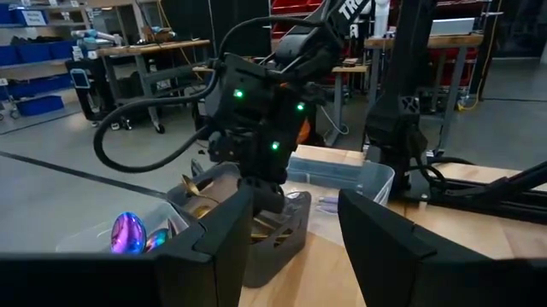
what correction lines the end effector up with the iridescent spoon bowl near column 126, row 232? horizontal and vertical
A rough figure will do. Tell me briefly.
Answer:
Jog 0.21 m to the left and 0.16 m down.
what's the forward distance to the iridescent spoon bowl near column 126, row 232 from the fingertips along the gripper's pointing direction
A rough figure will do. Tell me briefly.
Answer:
Something like 0.21 m.
